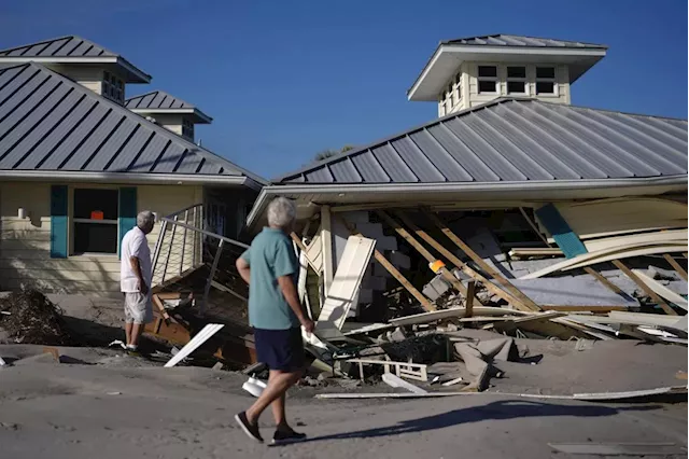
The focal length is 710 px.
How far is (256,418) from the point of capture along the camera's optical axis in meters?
4.62

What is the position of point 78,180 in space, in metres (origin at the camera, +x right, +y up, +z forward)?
(-4.69, 0.86, 12.52)

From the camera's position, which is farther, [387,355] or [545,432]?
[387,355]

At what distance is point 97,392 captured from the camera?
20.0 ft

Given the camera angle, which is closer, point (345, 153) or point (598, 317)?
point (598, 317)

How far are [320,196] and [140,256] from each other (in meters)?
3.21

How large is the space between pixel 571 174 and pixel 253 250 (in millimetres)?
7405

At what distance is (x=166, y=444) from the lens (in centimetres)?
450

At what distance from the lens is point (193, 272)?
39.3 feet

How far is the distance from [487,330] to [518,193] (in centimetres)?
228

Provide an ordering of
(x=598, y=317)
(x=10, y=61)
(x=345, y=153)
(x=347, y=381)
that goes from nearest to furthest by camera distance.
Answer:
(x=347, y=381) → (x=598, y=317) → (x=345, y=153) → (x=10, y=61)

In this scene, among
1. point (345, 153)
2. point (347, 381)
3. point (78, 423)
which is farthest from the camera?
point (345, 153)

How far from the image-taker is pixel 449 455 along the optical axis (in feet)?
14.1

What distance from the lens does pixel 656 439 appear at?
505 cm

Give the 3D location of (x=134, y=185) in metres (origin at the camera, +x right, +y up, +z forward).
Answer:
(-3.89, 0.81, 13.13)

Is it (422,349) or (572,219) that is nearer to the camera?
(422,349)

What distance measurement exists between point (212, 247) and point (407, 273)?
191 inches

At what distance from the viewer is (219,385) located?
23.8 ft

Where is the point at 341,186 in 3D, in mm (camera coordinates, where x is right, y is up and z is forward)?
(-39, 615, 10273)

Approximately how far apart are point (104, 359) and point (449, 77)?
38.9 feet

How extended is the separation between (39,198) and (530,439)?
1108 cm

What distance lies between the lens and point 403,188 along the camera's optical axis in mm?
10484

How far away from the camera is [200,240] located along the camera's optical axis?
13.3 metres
